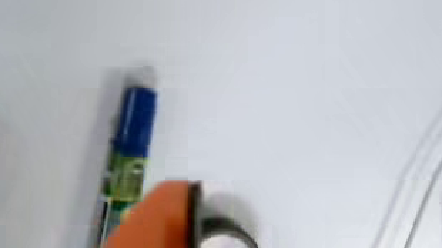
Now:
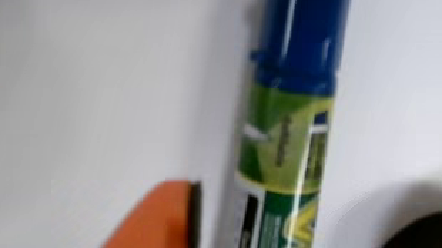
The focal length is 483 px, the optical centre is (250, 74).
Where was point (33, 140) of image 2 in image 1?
[3, 180]
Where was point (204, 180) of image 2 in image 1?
[86, 201]
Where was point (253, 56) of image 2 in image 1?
[111, 140]
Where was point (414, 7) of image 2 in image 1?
[189, 119]
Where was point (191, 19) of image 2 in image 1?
[84, 124]
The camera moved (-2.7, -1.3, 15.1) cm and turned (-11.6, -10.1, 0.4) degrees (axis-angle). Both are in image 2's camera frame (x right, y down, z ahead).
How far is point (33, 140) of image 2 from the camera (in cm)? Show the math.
In image 1: (3, 180)
Lens distortion: small
With the camera's turn undone = (3, 180) rotated by (11.6, 10.1, -0.4) degrees = (107, 78)
Shift in x = 107 - 33 = 74 px
Pixels from centre = 107 - 250 = -143 px
Depth = (focal length · move right - pixels from centre · move ahead) / shift = (483 · (-2.7) - (-143) · 15.1) / 74 = (-1304.1 - (-2159.3)) / 74 = 855.2 / 74 = 11.6 cm
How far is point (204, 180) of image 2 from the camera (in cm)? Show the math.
In image 1: (86, 201)
Lens distortion: small
With the camera's turn undone = (86, 201) rotated by (11.6, 10.1, -0.4) degrees = (181, 98)
Shift in y = 98 - 180 = -82 px
Pixels from centre = 98 - 74 = 24 px
Depth = (focal length · move down - pixels from centre · move ahead) / shift = (483 · (-1.3) - 24 · 15.1) / (-82) = (-627.9 - 362.4) / (-82) = -990.3 / (-82) = 12.1 cm
